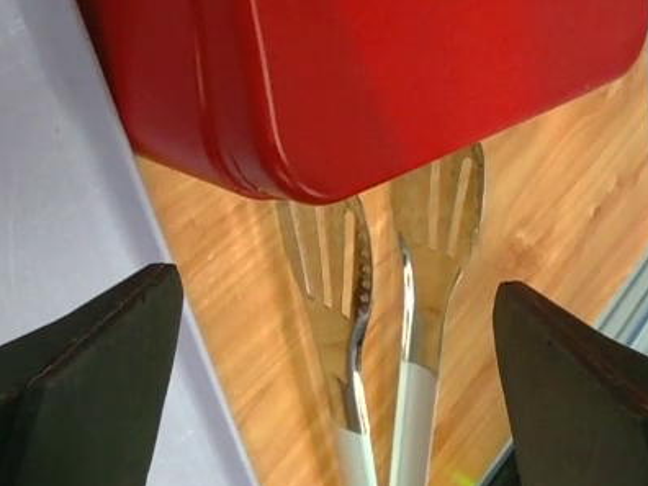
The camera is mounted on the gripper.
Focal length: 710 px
[INFO] foreground pick, the spot at (524, 450) vs the spot at (229, 265): The spot at (524, 450)
[INFO] true distance the spot at (121, 303) to the spot at (231, 0): 6.1 centimeters
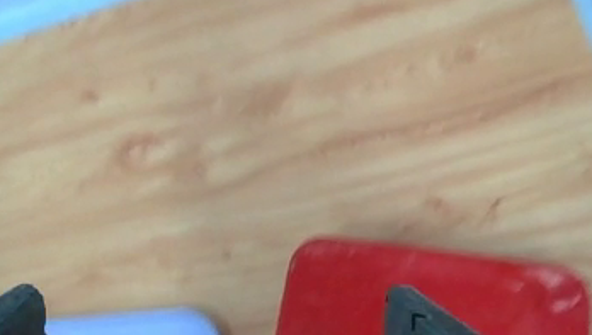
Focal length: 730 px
[INFO] foreground pick, the spot at (434, 53) vs the spot at (429, 322): The spot at (429, 322)
[INFO] true distance the spot at (528, 216) to the spot at (434, 53): 14.9 centimeters
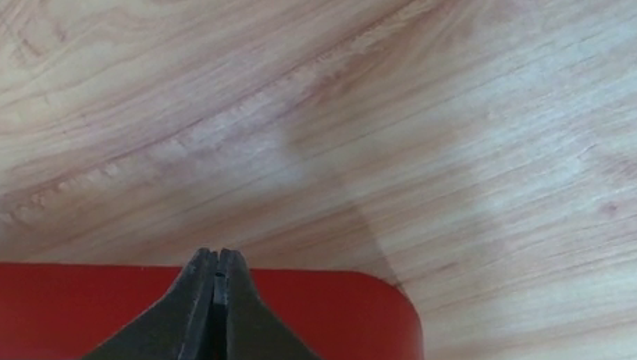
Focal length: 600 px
[INFO] true distance the spot at (305, 277) to the spot at (568, 192): 7.6 centimeters
